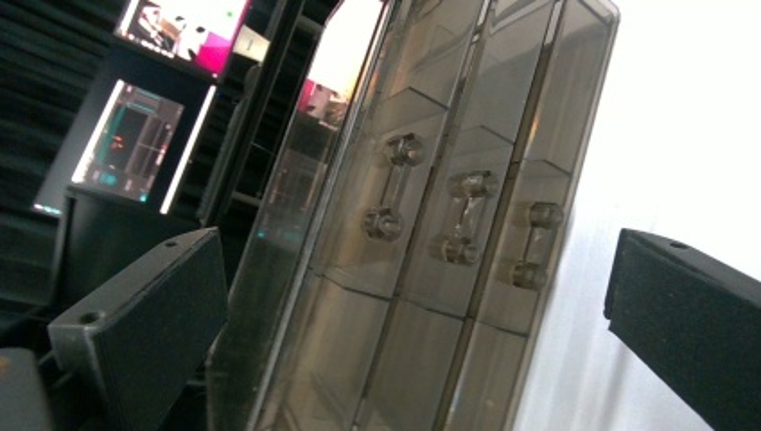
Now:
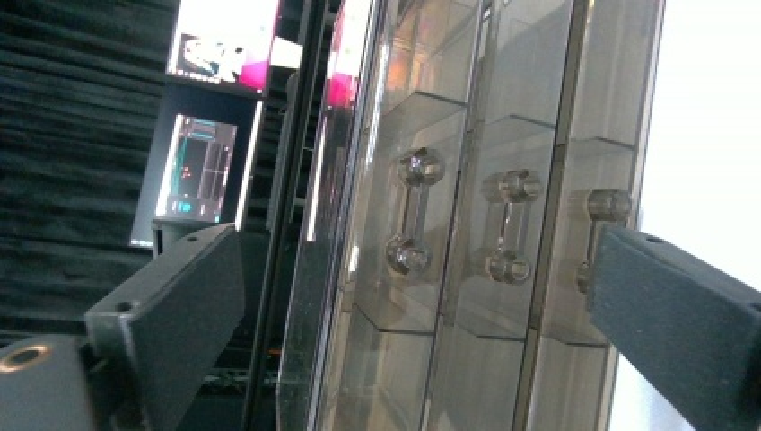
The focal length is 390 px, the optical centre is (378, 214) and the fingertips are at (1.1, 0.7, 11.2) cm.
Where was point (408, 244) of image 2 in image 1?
[386, 212]
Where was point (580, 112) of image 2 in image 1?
[534, 138]
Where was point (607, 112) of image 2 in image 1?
[554, 142]
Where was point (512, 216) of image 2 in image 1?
[471, 208]
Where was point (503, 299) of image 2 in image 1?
[453, 278]
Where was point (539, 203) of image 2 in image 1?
[493, 203]
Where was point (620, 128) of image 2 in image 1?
[561, 157]
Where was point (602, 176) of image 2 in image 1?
[542, 193]
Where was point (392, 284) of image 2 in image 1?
[362, 250]
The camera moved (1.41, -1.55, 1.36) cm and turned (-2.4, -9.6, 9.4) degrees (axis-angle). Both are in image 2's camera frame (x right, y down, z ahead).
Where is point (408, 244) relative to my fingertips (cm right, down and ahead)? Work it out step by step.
Match in image 1: (386, 212)
Lens distortion: small
Without the rotation = (386, 212) rotated by (2.4, 9.6, -9.4) degrees = (450, 189)
Shift in y = 189 − 244 = -55 px
Pixels from centre = 189 − 214 = -25 px
Depth = (focal length × move down − pixels from centre × move ahead) / shift = (390 × (-1.55) − (-25) × 1.36) / (-55) = (-604.5 − (-34)) / (-55) = -570.5 / (-55) = 10.4 cm
Right of the camera = (x − centre x) × depth / focal length = (408 − 378) × 10.4 / 390 = 0.8 cm
Down from the camera = (y − centre y) × depth / focal length = (244 − 214) × 10.4 / 390 = 0.8 cm
From the fingertips = (right, down, depth) − fingertips = (0.8, 0.8, 10.4) − (1.1, 0.7, 11.2) = (-0.3, 0.1, -0.8) cm
Between the fingers? yes
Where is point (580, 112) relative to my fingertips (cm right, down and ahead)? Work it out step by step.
Match in image 1: (534, 138)
Lens distortion: small
Without the rotation = (534, 138) rotated by (2.4, 9.6, -9.4) degrees = (600, 81)
Shift in y = 81 − 112 = -31 px
Pixels from centre = 81 − 214 = -133 px
Depth = (focal length × move down − pixels from centre × move ahead) / shift = (390 × (-1.55) − (-133) × 1.36) / (-31) = (-604.5 − (-180.88)) / (-31) = -423.62 / (-31) = 13.7 cm
Right of the camera = (x − centre x) × depth / focal length = (580 − 378) × 13.7 / 390 = 7.1 cm
Down from the camera = (y − centre y) × depth / focal length = (112 − 214) × 13.7 / 390 = -3.6 cm
From the fingertips = (right, down, depth) − fingertips = (7.1, -3.6, 13.7) − (1.1, 0.7, 11.2) = (6.0, -4.3, 2.5) cm
Between the fingers? no
